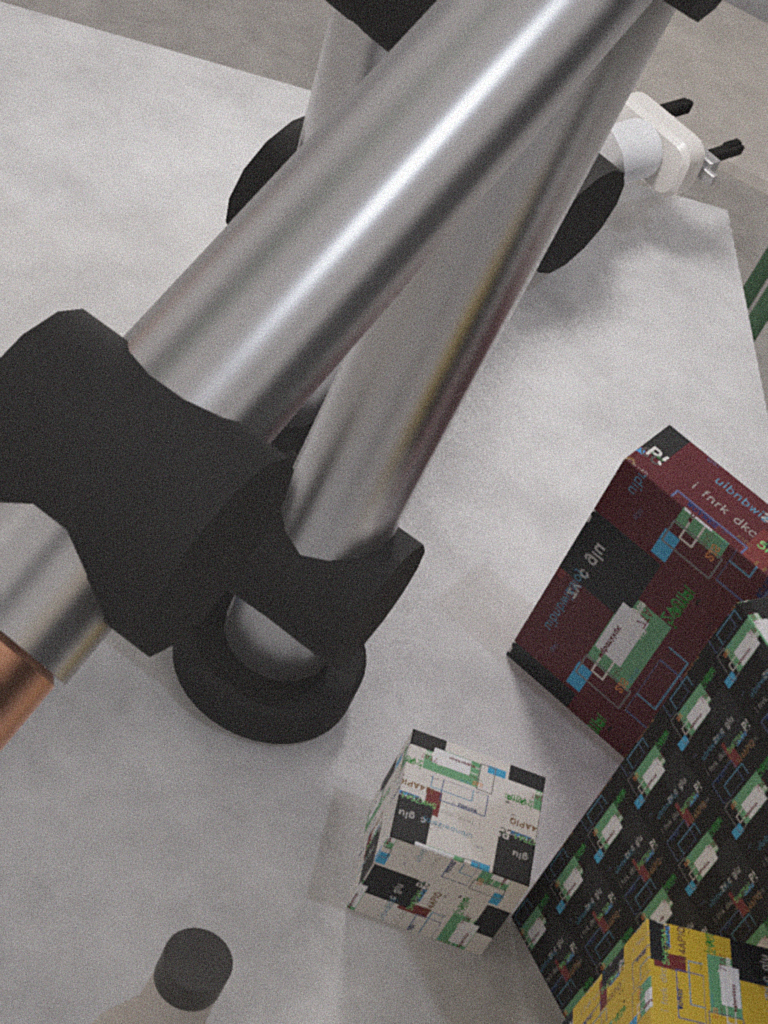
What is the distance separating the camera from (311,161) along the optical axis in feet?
2.50

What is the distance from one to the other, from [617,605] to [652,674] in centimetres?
5.0

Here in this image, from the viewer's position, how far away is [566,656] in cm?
127.9

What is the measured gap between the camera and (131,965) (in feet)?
3.49

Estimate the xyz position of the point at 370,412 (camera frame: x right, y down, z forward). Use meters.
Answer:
(-0.007, -0.054, 1.047)

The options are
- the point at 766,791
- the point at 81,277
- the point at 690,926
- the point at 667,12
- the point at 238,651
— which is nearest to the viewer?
the point at 667,12

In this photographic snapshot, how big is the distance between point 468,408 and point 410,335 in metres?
0.46

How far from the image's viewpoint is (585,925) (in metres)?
1.10

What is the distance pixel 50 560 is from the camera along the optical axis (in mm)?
688

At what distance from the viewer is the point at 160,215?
150.5 centimetres

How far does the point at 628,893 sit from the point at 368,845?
16.2 cm

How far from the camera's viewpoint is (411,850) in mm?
1087

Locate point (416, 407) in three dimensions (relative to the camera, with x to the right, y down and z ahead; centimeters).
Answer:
(1.7, -5.6, 103.9)

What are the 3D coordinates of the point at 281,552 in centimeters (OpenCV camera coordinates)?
(-5.9, 2.3, 111.8)

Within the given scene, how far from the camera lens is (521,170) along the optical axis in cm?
94.2

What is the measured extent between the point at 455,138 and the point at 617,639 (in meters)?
0.54

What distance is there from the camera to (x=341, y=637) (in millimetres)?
1115

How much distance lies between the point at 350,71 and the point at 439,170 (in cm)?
37.2

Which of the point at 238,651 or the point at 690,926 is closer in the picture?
the point at 690,926

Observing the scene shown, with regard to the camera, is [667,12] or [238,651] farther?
[238,651]

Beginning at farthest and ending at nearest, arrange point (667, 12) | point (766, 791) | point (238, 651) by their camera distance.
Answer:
point (238, 651)
point (766, 791)
point (667, 12)

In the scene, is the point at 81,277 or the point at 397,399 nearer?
the point at 397,399

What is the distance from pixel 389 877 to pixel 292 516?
0.698 feet
